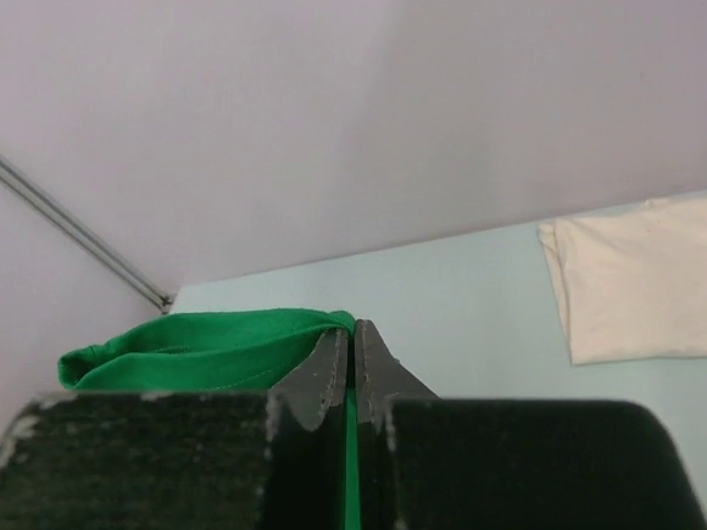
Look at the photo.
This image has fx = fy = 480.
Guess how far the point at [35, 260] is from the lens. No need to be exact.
The depth is 90 cm.

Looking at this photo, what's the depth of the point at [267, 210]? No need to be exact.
Depth: 88 cm.

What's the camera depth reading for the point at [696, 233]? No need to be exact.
Estimated at 67 cm.

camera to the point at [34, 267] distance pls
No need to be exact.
That's 90 cm.

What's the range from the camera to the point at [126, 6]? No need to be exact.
Close to 59 cm.

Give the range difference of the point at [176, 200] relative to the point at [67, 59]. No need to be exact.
I'd say 22 cm.

